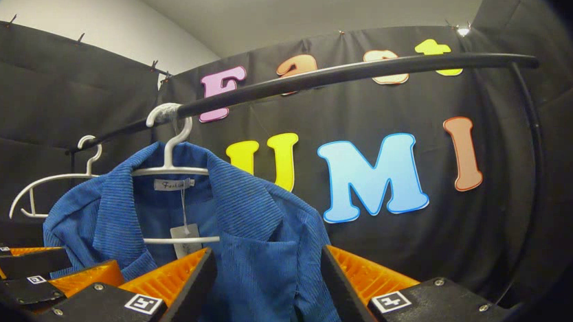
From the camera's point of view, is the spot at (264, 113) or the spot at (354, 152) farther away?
The spot at (264, 113) is the more distant one.

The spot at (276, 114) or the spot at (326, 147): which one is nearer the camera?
The spot at (326, 147) is the nearer one.

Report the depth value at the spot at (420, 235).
The spot at (420, 235) sits about 58 centimetres away.

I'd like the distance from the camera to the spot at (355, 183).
I'd say 68 centimetres.

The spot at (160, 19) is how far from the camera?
It's roughly 153 centimetres from the lens.

